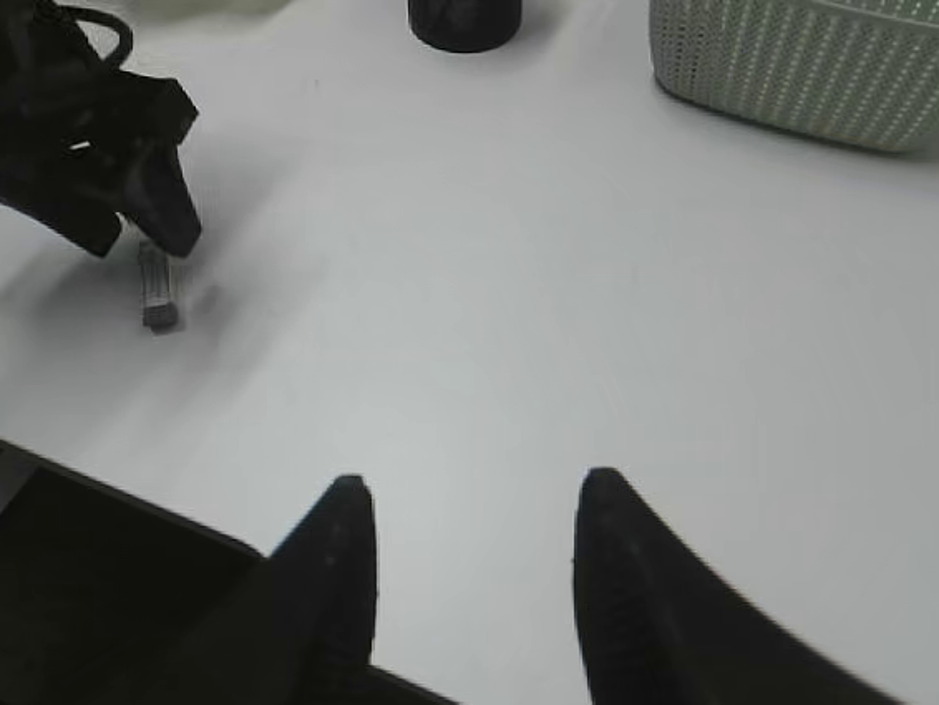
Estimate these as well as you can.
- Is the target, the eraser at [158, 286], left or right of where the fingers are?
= left
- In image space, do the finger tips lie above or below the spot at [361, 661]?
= above
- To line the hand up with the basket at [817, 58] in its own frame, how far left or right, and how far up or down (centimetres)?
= right 18.0 / up 4.3
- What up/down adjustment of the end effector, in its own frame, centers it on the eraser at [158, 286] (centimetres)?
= down 5.3
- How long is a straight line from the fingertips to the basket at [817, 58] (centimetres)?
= 39.1
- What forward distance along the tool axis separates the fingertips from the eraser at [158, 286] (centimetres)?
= 27.6
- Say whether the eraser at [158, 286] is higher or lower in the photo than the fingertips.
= higher
